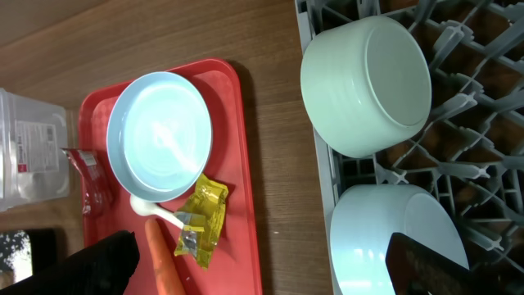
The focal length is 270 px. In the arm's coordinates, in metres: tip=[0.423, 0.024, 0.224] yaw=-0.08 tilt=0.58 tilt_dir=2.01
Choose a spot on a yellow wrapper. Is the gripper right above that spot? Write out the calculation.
Yellow wrapper: at (193, 240)
Spot straight below the gripper: (321, 188)
Gap right in the picture ≈ -0.153 m
Gap up in the picture ≈ -0.066 m
Picture right, in the arm's axes = (cos(yaw), sin(yaw)) = (cos(-0.08), sin(-0.08)) = (0.997, -0.080)
Picture up, in the arm's axes = (-sin(yaw), cos(yaw)) = (0.080, 0.997)
Move = gap right · picture right + gap up · picture up = -0.153 · (0.997, -0.080) + (-0.066) · (0.080, 0.997) = (-0.158, -0.054) m
Goal = tip + move = (0.423, 0.024) + (-0.158, -0.054) = (0.265, -0.030) m
Length of the move = √((-0.158)² + (-0.054)²) = 0.167 m
Lined up (within 0.02 m)? 0.167 ≥ 0.02, so no
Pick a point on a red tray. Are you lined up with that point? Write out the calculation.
Red tray: at (232, 275)
Spot straight below the gripper: (321, 188)
Gap right in the picture ≈ -0.116 m
Gap up in the picture ≈ -0.117 m
Picture right, in the arm's axes = (cos(yaw), sin(yaw)) = (cos(-0.08), sin(-0.08)) = (0.997, -0.080)
Picture up, in the arm's axes = (-sin(yaw), cos(yaw)) = (0.080, 0.997)
Move = gap right · picture right + gap up · picture up = -0.116 · (0.997, -0.080) + (-0.117) · (0.080, 0.997) = (-0.125, -0.107) m
Goal = tip + move = (0.423, 0.024) + (-0.125, -0.107) = (0.298, -0.083) m
Length of the move = √((-0.125)² + (-0.107)²) = 0.165 m
Lined up (within 0.02 m)? 0.165 ≥ 0.02, so no
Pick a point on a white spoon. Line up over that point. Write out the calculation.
White spoon: at (144, 208)
Spot straight below the gripper: (321, 188)
Gap right in the picture ≈ -0.254 m
Gap up in the picture ≈ -0.037 m
Picture right, in the arm's axes = (cos(yaw), sin(yaw)) = (cos(-0.08), sin(-0.08)) = (0.997, -0.080)
Picture up, in the arm's axes = (-sin(yaw), cos(yaw)) = (0.080, 0.997)
Move = gap right · picture right + gap up · picture up = -0.254 · (0.997, -0.080) + (-0.037) · (0.080, 0.997) = (-0.256, -0.017) m
Goal = tip + move = (0.423, 0.024) + (-0.256, -0.017) = (0.167, 0.007) m
Length of the move = √((-0.256)² + (-0.017)²) = 0.257 m
Lined up to begin with (within 0.02 m)? 0.257 ≥ 0.02, so no
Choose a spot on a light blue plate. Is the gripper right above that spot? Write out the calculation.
Light blue plate: at (159, 128)
Spot straight below the gripper: (321, 188)
Gap right in the picture ≈ -0.234 m
Gap up in the picture ≈ 0.082 m
Picture right, in the arm's axes = (cos(yaw), sin(yaw)) = (cos(-0.08), sin(-0.08)) = (0.997, -0.080)
Picture up, in the arm's axes = (-sin(yaw), cos(yaw)) = (0.080, 0.997)
Move = gap right · picture right + gap up · picture up = -0.234 · (0.997, -0.080) + 0.082 · (0.080, 0.997) = (-0.227, 0.100) m
Goal = tip + move = (0.423, 0.024) + (-0.227, 0.100) = (0.196, 0.124) m
Length of the move = √((-0.227)² + 0.100²) = 0.248 m
Lined up (within 0.02 m)? 0.248 ≥ 0.02, so no
